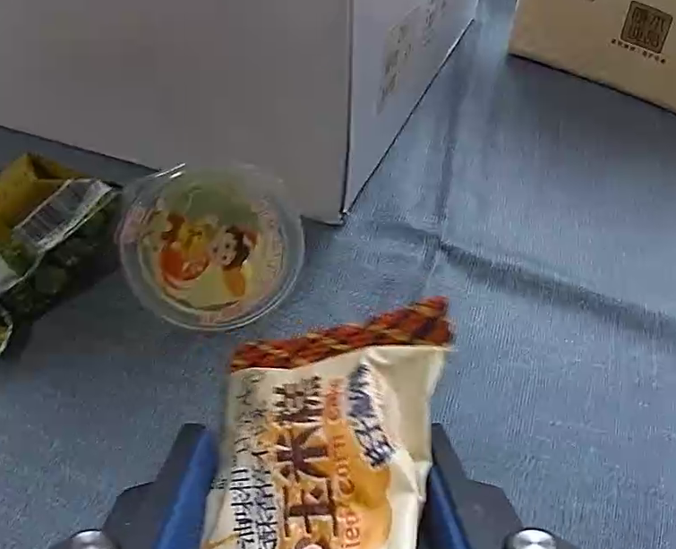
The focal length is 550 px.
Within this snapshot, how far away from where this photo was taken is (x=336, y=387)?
0.111 meters

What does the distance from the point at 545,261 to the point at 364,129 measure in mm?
72

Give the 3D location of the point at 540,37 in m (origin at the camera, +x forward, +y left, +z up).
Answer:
(0.252, -0.105, 0.122)

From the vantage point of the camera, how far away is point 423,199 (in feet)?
0.613

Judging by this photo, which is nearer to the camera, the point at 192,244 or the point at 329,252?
the point at 192,244

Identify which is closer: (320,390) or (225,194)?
(320,390)

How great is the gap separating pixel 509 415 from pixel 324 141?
9.0cm

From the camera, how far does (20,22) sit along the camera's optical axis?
16.1cm

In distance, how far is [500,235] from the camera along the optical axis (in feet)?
0.582

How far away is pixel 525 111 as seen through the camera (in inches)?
9.11

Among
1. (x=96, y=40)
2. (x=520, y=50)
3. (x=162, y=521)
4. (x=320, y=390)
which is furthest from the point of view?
(x=520, y=50)

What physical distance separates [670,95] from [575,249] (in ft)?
0.467

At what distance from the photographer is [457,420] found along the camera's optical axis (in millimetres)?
134

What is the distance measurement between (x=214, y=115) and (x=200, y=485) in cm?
11.1

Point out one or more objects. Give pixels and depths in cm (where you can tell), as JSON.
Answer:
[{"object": "tissue pack", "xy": [640, 21], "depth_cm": 22.1}, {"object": "white fried corn snack bag", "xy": [327, 477], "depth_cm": 9.7}, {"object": "clear jelly cup", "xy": [210, 253]}]

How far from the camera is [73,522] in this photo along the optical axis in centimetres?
11.1

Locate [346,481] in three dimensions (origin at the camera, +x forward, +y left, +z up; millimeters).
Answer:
(96, -2, -38)

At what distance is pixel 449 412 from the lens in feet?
0.444
